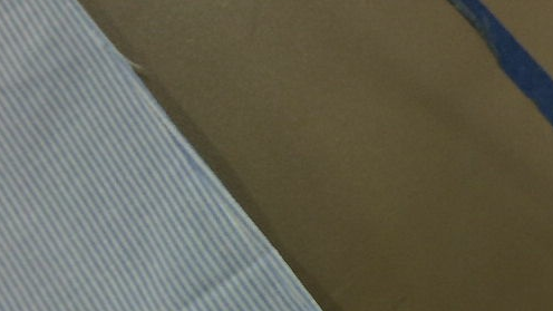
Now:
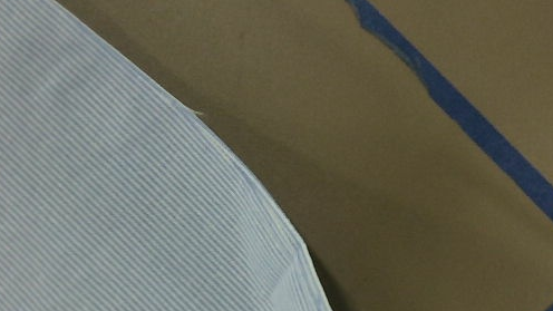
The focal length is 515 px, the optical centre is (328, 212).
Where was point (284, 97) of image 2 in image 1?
[312, 54]
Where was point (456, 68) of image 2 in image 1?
[534, 34]
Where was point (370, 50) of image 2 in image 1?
[426, 4]
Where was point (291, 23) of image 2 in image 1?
out of view
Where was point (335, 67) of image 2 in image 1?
[379, 21]
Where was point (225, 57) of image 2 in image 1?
out of view
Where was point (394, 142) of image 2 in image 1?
[451, 120]
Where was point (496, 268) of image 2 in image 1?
out of view
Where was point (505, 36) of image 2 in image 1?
out of view
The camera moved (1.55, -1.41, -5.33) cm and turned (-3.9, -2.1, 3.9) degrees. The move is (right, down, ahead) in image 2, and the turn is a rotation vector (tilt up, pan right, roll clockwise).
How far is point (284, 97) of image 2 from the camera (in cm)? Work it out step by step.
Match in image 1: (312, 54)
Lens distortion: small
With the camera's turn undone = (312, 54) rotated by (3.9, 2.1, -3.9) degrees = (319, 16)
Disparity in y = 16 − 97 = -81 px
Pixels from centre = 16 − 212 = -196 px
Depth = (focal length × move down − pixels from centre × move ahead) / disparity = (515 × (-1.41) − (-196) × (-5.33)) / (-81) = (-726.15 − 1044.68) / (-81) = -1770.83 / (-81) = 21.9 cm
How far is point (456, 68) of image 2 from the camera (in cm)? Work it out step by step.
Match in image 1: (534, 34)
Lens distortion: small
With the camera's turn undone = (534, 34) rotated by (3.9, 2.1, -3.9) degrees = (548, -24)
Disparity in x = 548 − 456 = 92 px
Pixels from centre = 548 − 328 = 220 px
Depth = (focal length × move right − pixels from centre × move ahead) / disparity = (515 × 1.55 − 220 × (-5.33)) / 92 = (798.25 − (-1172.6)) / 92 = 1970.85 / 92 = 21.4 cm
